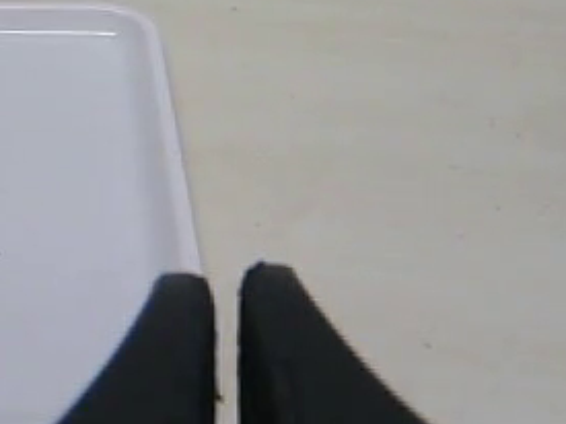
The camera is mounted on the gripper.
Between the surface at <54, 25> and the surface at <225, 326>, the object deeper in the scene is the surface at <54, 25>.
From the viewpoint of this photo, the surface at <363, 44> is 54.6 centimeters away.
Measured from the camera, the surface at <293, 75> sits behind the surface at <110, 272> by 12.5 centimeters.
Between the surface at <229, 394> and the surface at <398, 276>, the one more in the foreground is the surface at <229, 394>.
